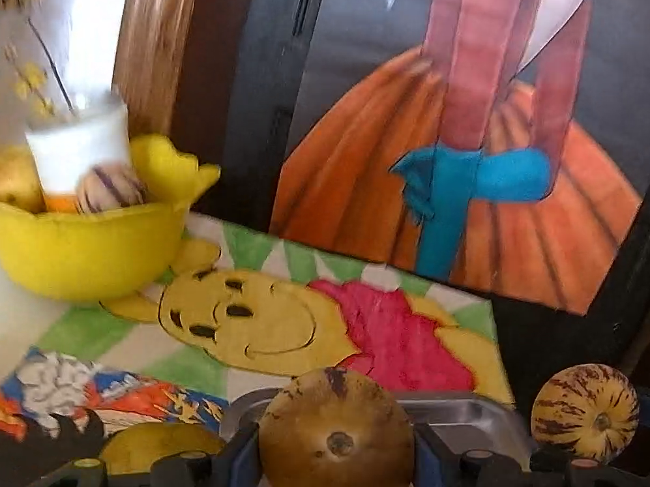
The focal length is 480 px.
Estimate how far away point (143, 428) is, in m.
0.217
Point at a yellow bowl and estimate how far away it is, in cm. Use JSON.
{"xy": [61, 256], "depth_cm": 30.5}
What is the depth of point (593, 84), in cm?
60.7
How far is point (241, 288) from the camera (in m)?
0.444
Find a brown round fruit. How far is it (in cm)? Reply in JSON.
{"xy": [336, 439], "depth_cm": 11.9}
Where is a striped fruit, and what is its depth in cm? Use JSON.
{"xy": [586, 409], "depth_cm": 18.9}
